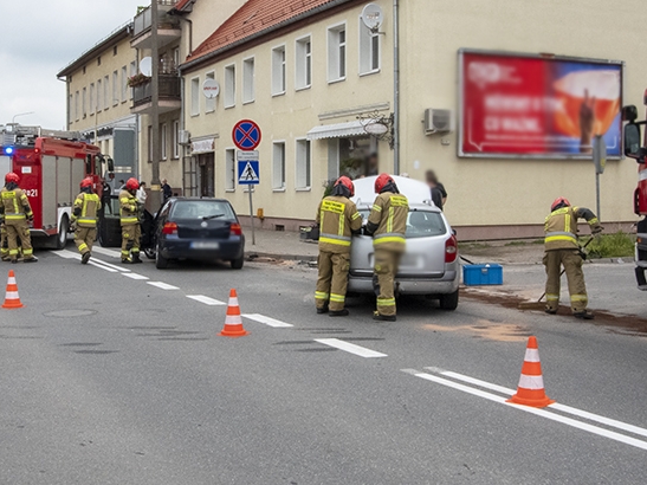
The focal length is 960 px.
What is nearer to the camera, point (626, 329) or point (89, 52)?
point (626, 329)

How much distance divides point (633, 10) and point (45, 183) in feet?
50.9

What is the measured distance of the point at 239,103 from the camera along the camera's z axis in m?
33.0

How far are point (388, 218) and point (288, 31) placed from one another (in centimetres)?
1885

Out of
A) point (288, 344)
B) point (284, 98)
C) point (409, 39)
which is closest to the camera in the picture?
point (288, 344)

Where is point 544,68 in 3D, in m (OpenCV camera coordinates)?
(4.00, -3.17, 17.52)

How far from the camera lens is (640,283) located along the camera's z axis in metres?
11.9

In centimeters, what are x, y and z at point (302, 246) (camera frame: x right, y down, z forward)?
(-53, 10, 2332)

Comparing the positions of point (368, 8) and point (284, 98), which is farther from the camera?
point (284, 98)

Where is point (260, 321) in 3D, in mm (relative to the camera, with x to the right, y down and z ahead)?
(-749, 935, 11383)

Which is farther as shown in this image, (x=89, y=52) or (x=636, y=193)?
(x=89, y=52)

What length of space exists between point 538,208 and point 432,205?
1169 centimetres

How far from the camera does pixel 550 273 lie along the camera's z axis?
12.5m

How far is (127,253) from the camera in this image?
65.3 feet

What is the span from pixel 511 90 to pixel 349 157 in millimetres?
7426

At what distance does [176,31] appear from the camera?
38.6 m

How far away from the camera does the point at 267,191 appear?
30535mm

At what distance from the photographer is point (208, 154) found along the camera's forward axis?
36654 millimetres

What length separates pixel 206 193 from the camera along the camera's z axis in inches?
1469

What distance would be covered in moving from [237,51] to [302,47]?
494cm

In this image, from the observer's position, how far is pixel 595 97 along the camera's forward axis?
19.1 meters

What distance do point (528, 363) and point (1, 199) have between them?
14.7 metres

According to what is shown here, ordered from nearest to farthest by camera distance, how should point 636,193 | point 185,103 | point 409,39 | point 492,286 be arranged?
point 636,193 → point 492,286 → point 409,39 → point 185,103
